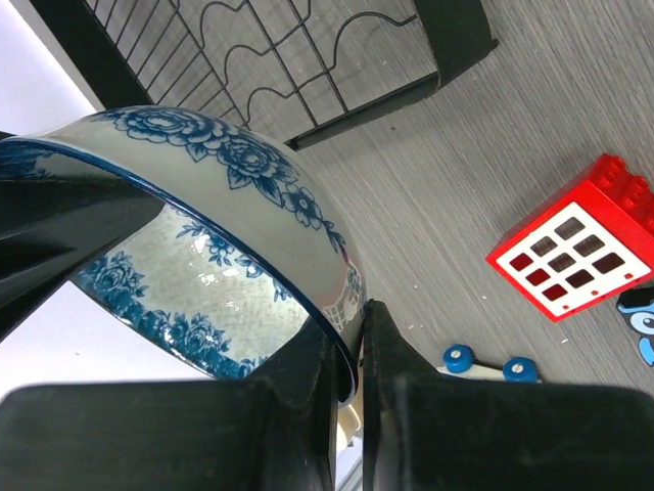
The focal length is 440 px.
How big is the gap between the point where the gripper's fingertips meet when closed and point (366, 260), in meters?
0.30

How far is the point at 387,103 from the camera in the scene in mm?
275

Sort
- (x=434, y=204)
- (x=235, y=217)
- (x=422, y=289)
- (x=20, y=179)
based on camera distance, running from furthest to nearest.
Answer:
(x=422, y=289), (x=434, y=204), (x=20, y=179), (x=235, y=217)

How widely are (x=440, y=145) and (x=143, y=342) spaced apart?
578mm

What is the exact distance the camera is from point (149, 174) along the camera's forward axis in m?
0.10

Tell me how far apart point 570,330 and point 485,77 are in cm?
20.0

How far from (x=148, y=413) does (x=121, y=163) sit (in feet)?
0.26

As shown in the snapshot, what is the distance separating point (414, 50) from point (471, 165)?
0.08 meters

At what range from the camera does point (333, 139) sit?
378 millimetres

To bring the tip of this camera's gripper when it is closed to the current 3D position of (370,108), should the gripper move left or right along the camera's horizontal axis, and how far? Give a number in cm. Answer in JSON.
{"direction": "right", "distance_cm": 2.2}

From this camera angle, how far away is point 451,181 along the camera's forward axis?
1.047 ft

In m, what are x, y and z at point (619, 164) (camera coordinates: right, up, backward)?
(0.158, 0.044, -0.227)

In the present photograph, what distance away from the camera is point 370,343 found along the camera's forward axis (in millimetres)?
95

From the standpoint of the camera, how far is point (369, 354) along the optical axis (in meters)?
0.09

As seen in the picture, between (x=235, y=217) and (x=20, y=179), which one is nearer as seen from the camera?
(x=235, y=217)

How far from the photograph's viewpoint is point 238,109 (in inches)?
16.44

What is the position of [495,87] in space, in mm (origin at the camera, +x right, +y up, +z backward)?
(100, 94, -256)

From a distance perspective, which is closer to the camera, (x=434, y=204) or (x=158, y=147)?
(x=158, y=147)

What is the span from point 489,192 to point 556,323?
0.391 ft

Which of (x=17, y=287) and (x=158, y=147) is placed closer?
(x=158, y=147)

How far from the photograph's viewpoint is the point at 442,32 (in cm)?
19.1

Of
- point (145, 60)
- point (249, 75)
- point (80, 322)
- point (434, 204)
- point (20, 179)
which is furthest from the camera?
point (80, 322)

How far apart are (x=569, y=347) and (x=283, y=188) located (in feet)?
1.03

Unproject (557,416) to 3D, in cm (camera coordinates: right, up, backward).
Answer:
(1.7, -1.2, -3.1)

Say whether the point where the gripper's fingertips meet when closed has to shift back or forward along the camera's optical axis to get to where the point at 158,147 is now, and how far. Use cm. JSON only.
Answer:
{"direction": "back", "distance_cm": 4.5}

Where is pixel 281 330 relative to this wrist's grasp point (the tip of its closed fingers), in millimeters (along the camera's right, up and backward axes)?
(-25, -16, -31)

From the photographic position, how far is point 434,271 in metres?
0.39
